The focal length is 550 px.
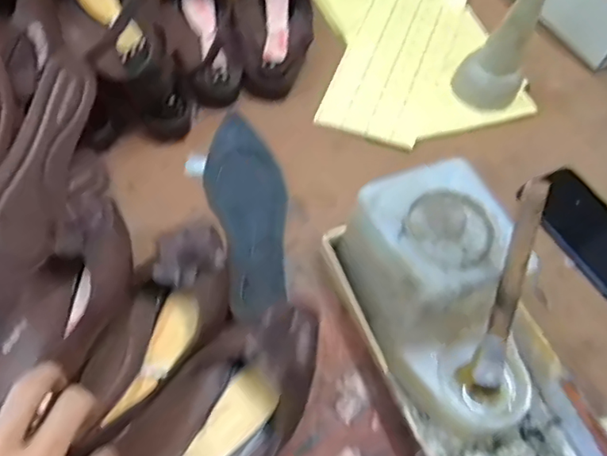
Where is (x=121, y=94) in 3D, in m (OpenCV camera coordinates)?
(-0.201, -0.143, 0.586)

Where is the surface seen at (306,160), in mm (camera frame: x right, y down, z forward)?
(-2, -73, 622)

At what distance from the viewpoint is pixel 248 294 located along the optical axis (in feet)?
1.619

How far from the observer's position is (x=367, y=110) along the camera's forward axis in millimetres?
661

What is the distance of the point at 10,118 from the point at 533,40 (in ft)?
1.981

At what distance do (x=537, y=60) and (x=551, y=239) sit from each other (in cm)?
24.2

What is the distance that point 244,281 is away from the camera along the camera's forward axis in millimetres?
509

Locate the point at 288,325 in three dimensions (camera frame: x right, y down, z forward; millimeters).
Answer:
(-16, 79, 446)

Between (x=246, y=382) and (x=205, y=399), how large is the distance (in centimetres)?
3.5

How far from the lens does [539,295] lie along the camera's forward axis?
1.854 ft

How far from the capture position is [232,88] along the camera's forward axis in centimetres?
64.5

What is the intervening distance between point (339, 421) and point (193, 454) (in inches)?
5.16

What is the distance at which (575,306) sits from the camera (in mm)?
564

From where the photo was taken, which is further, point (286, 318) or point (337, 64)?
point (337, 64)

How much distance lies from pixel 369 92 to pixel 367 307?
293mm

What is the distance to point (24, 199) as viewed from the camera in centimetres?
47.4

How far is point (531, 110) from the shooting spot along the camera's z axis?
0.692 m

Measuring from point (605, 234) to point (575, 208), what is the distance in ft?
0.122

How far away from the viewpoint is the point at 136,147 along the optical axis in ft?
1.986
